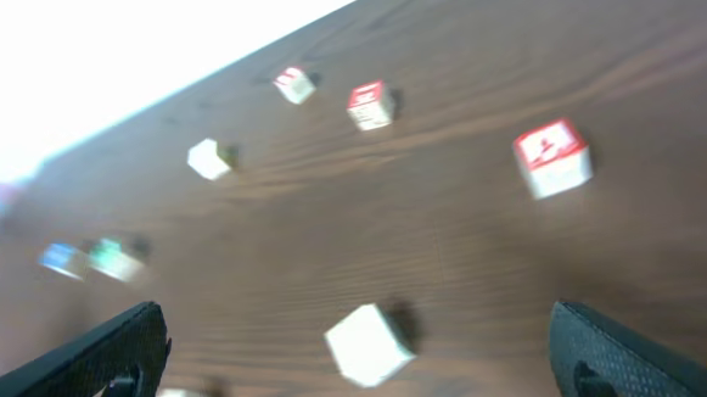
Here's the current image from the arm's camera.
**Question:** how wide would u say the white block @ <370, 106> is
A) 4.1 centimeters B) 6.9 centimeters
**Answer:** A

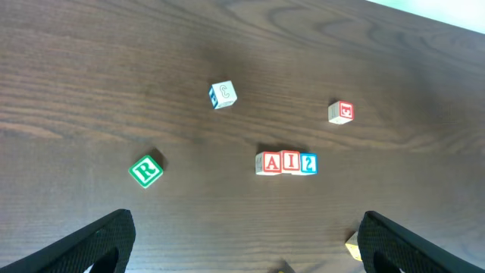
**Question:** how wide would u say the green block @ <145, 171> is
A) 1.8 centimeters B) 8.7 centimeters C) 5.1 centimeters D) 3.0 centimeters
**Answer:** D

